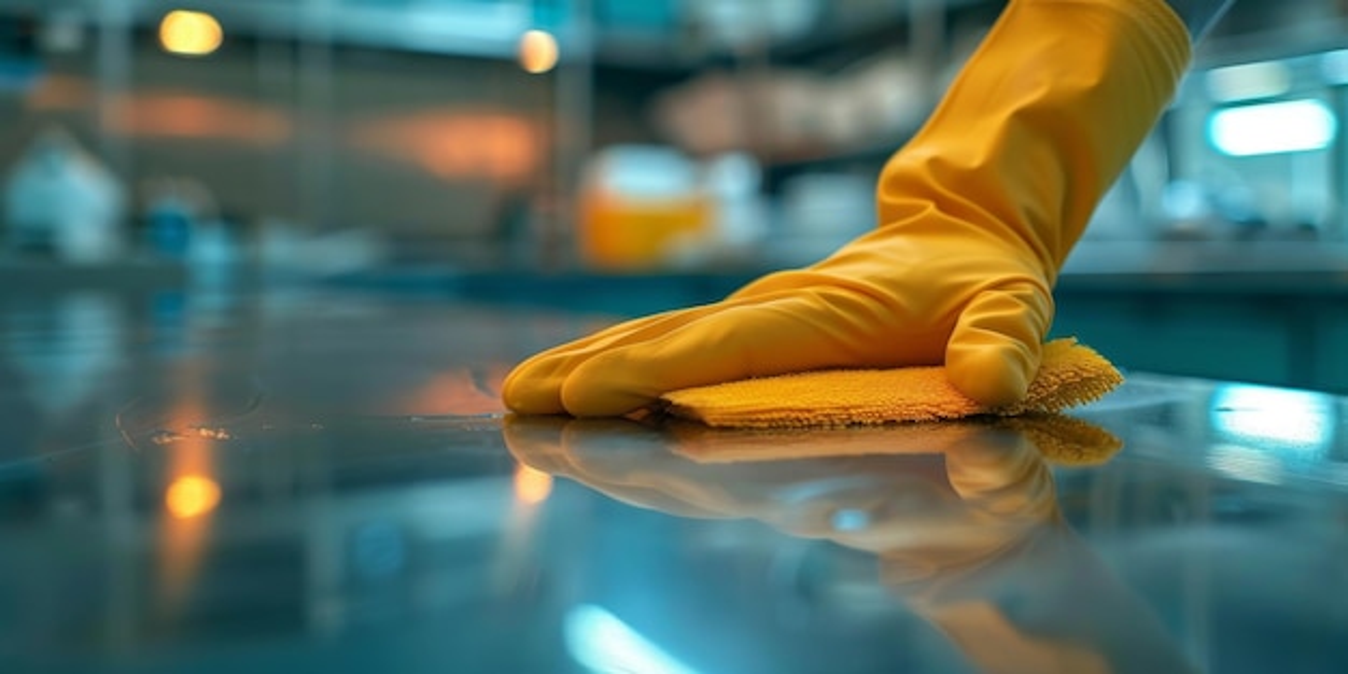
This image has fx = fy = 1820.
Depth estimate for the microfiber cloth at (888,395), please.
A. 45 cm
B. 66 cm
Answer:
B.
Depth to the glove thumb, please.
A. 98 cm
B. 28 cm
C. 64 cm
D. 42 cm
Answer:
C.
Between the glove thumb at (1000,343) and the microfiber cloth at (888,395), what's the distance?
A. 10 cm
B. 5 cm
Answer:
B.
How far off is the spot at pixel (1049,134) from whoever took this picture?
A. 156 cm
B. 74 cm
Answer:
B.
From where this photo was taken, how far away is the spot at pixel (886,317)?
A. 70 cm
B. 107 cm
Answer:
A.
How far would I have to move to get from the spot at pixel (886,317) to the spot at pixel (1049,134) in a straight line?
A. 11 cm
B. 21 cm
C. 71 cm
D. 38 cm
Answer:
A.
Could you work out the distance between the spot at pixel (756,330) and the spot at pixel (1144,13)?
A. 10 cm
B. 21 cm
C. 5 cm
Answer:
B.
